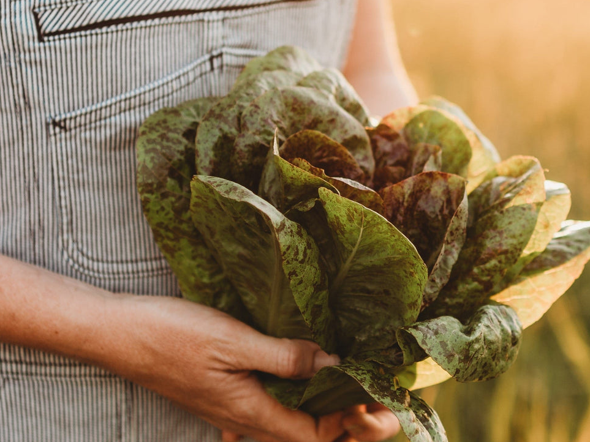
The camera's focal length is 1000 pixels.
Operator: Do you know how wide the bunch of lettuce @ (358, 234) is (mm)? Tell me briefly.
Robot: Roughly 249 millimeters.
